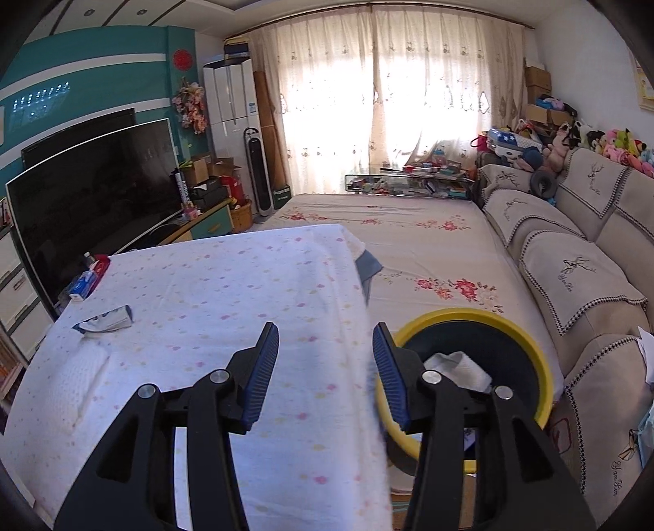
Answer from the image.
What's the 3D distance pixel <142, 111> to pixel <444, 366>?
~2.55 m
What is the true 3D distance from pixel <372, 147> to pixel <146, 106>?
~2.33 m
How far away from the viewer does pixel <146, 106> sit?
~1.44 m
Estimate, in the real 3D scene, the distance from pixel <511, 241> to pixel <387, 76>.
~2.00 m
